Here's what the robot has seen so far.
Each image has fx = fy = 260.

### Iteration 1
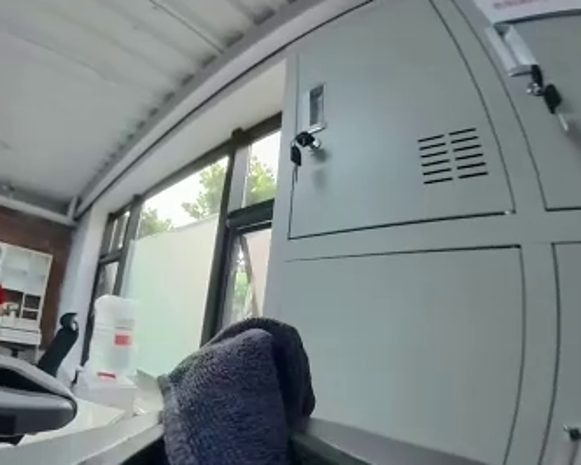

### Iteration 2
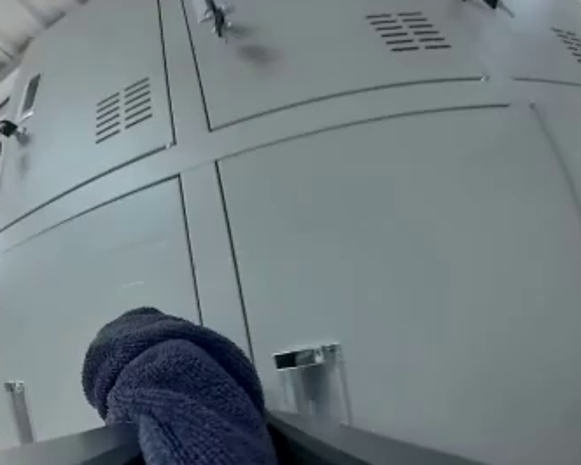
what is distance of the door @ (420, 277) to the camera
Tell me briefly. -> The door @ (420, 277) sits 0.17 m from the camera.
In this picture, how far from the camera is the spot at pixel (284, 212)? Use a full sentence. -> The z-distance from the camera to the spot at pixel (284, 212) is 0.18 m.
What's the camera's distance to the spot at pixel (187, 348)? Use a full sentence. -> Relative to the camera, the spot at pixel (187, 348) sits at a depth of 0.08 m.
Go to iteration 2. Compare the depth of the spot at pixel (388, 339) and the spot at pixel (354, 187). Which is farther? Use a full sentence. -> Of the spot at pixel (388, 339) and the spot at pixel (354, 187), the more distant from the viewpoint is the spot at pixel (354, 187).
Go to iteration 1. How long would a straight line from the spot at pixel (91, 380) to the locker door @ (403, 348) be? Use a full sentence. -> Going straight from the spot at pixel (91, 380) to the locker door @ (403, 348) covers 1.50 m.
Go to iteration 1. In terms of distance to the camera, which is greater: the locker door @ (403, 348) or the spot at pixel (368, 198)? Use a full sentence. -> For the locker door @ (403, 348) versus the spot at pixel (368, 198), the deeper object is the spot at pixel (368, 198).
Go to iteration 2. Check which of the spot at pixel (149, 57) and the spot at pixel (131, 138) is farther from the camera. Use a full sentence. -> Between the spot at pixel (131, 138) and the spot at pixel (149, 57), the one that lies farther from the camera is the spot at pixel (149, 57).
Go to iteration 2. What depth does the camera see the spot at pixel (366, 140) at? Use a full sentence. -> Judging by eye, the spot at pixel (366, 140) is 0.20 m from the camera.
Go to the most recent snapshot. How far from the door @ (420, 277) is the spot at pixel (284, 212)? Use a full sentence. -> Taking depth into account, the spot at pixel (284, 212) and the door @ (420, 277) are 0.10 m apart.
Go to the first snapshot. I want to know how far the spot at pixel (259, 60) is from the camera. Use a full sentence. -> Along the camera's viewing axis, the spot at pixel (259, 60) is 1.43 m out.
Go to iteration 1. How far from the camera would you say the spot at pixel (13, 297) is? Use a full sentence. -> The distance from the camera to the spot at pixel (13, 297) is 2.41 m.
